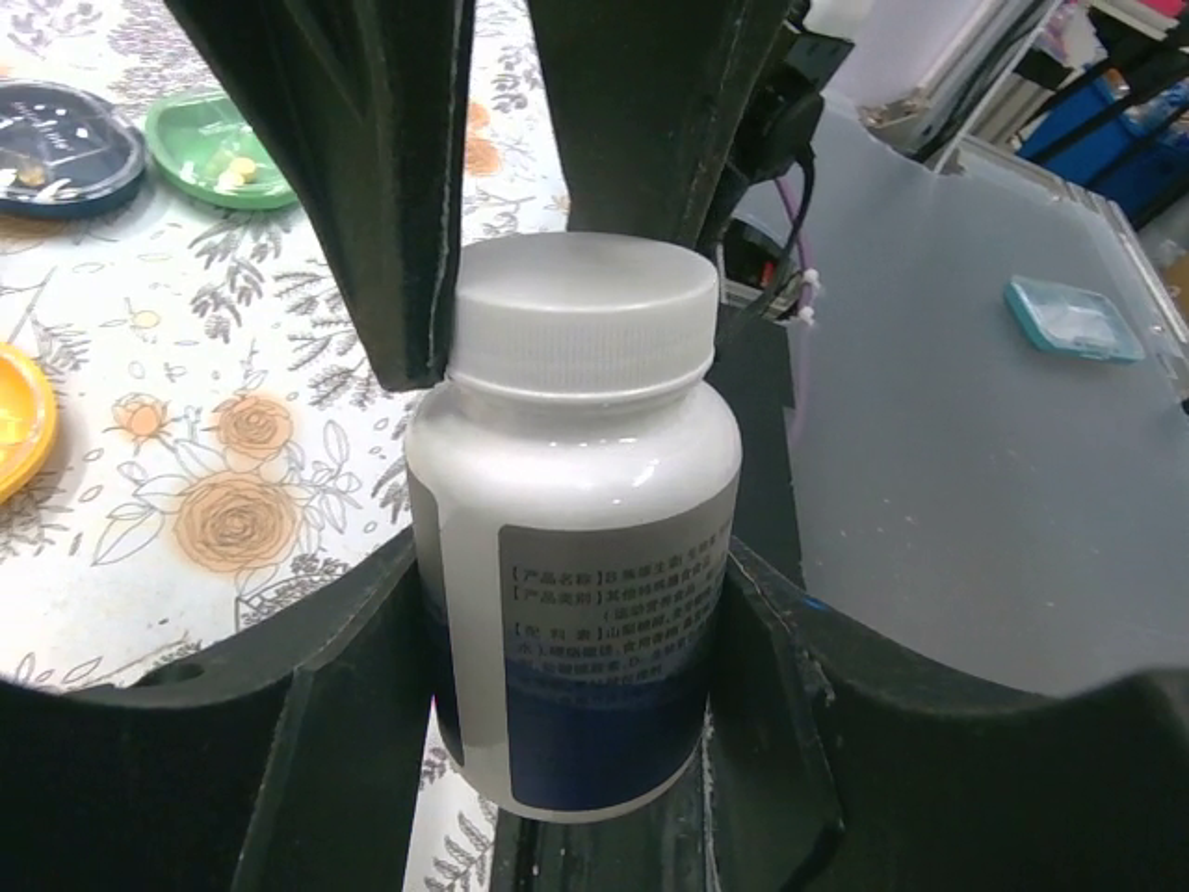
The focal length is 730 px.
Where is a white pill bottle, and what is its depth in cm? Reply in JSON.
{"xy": [571, 450], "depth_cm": 9.1}
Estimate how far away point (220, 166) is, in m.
0.332
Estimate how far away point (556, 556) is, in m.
0.092
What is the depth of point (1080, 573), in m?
0.412
